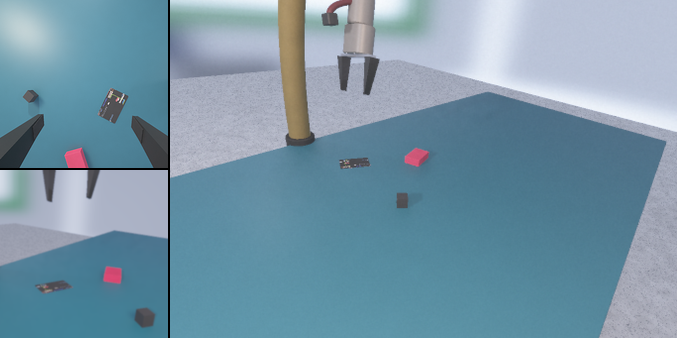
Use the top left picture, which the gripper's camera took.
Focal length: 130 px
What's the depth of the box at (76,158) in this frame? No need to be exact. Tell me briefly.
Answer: Depth: 35 cm.
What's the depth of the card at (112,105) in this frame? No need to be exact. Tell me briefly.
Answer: Depth: 36 cm.
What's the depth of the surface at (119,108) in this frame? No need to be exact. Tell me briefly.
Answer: Depth: 35 cm.
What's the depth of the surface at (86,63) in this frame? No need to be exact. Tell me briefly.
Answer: Depth: 37 cm.
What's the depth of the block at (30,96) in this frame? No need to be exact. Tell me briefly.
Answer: Depth: 37 cm.
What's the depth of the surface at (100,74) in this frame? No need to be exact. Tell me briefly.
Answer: Depth: 36 cm.
